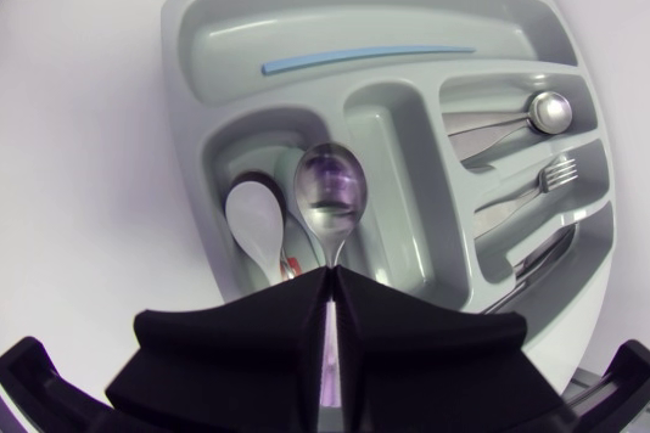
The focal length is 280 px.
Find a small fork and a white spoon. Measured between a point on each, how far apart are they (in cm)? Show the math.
Small fork: at (553, 176), depth ≈ 20.9 cm
White spoon: at (257, 220), depth ≈ 12.7 cm
Offset in the image plane ≈ 25.3 cm
Depth offset = 20.9 − 12.7 = 8.2 cm
Total distance = √(offset in the image plane² + depth offset²) = √(25.3² + 8.2²) = 26.6 cm
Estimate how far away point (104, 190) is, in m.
0.121
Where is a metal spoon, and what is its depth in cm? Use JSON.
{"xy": [330, 191], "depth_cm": 10.0}
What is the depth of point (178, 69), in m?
0.106
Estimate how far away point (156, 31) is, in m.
0.128
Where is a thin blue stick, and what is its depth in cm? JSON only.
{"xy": [364, 52], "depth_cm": 16.1}
